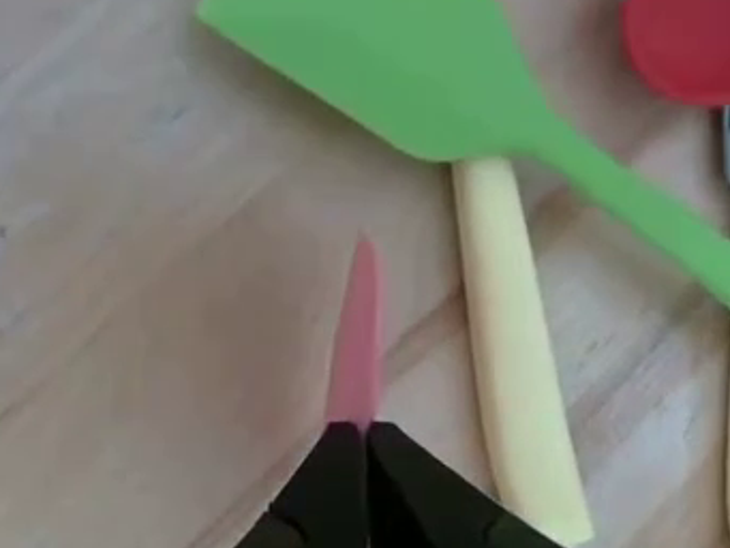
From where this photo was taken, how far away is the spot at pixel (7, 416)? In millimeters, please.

Looks like 117 millimeters.

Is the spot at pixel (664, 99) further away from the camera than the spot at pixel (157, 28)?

Yes.

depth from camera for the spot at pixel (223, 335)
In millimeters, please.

The depth is 132 millimeters.

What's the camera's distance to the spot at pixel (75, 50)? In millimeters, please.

It's roughly 118 millimeters from the lens.

